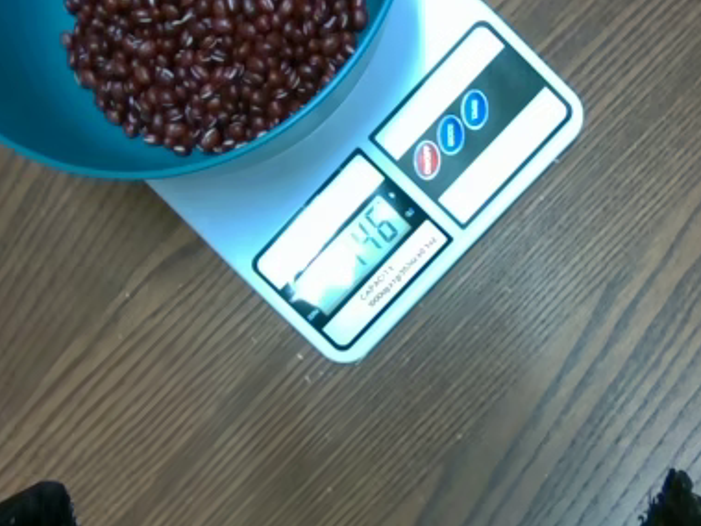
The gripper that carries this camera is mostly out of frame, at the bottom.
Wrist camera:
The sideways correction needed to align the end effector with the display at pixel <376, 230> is 2 mm to the right.
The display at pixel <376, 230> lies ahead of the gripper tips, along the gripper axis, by 171 mm.
